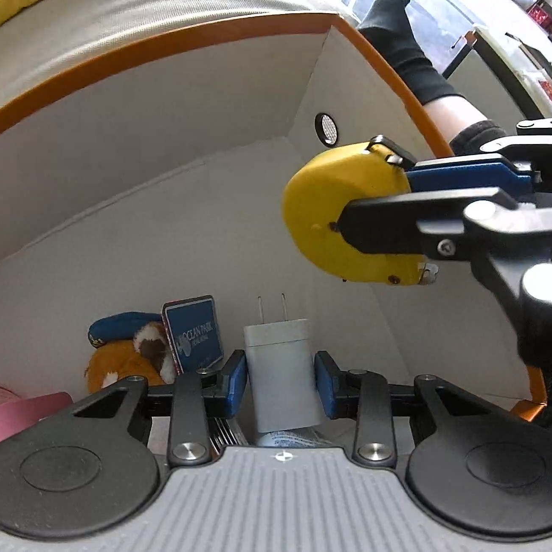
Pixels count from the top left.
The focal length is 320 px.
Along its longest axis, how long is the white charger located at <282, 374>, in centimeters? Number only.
4.7
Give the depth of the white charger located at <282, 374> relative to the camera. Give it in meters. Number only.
0.133
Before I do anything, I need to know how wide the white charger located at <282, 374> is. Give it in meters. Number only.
0.027
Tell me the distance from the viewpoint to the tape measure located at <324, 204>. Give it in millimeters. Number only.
109
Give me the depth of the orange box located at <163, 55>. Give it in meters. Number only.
0.106
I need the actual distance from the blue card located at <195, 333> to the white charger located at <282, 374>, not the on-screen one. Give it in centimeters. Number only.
4.9
